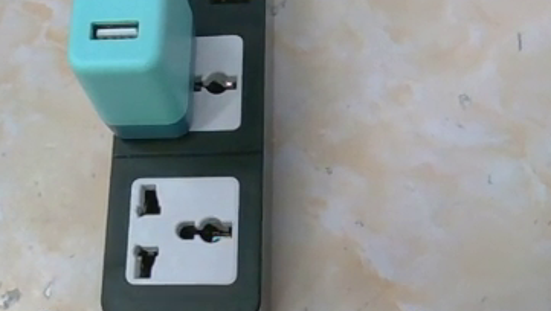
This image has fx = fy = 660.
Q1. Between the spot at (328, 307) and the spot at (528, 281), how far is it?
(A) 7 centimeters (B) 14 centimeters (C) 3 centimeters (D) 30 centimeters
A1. (A) 7 centimeters

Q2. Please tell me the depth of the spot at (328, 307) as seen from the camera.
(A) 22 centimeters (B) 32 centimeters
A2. (A) 22 centimeters

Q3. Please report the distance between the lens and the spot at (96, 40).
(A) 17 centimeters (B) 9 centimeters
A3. (A) 17 centimeters

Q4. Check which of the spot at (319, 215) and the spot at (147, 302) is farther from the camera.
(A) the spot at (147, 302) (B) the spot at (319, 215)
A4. (B) the spot at (319, 215)

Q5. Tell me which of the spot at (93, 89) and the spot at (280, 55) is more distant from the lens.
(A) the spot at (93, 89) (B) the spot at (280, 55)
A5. (B) the spot at (280, 55)

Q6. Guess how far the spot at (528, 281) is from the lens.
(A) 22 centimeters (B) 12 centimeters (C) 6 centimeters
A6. (A) 22 centimeters

